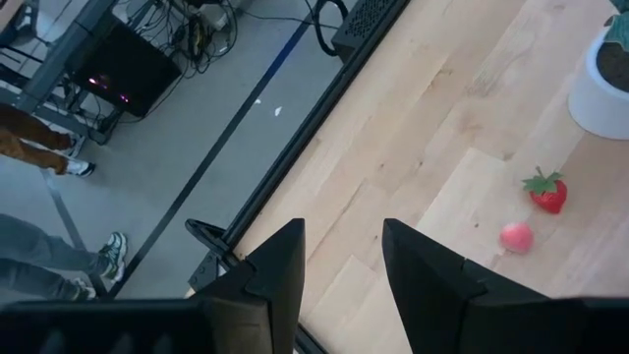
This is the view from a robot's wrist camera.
Considering the white pot at (597,101) and the red ball, the object farther from the gripper's fingertips is the white pot.
Horizontally, the small red strawberry at (546,190) falls on this side of the gripper in the photo: right
